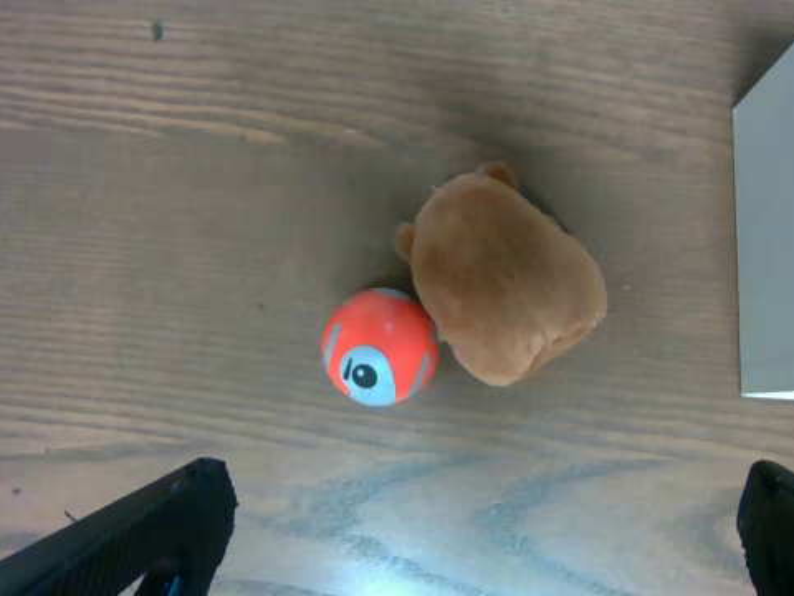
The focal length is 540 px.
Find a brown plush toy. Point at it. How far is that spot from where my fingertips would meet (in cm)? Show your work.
Where the fingertips would meet: pixel (473, 489), depth ≈ 9.5 cm
Brown plush toy: pixel (505, 273), depth ≈ 23.2 cm
Ahead = object depth − fingertip depth = 23.2 − 9.5 = 13.7 cm
Right of the fingertips ≈ 1.2 cm
Down from the fingertips ≈ -4.4 cm
Total distance = √(ahead² + right² + down²) = √(13.7² + 1.2² + (-4.4)²) = 14.4 cm
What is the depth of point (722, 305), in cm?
32.3
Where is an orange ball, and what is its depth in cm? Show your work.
Pixel: (377, 341)
Edge pixels: (346, 304), (414, 391)
Apparent span = √((414 − 346)² + (391 − 304)²) = 110 px
True span ≈ 5.4 cm
Distance = focal length × true span / apparent span = 540 × 5.4 / 110 = 26.5 cm
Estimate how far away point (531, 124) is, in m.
0.34
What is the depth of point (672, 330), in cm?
31.8
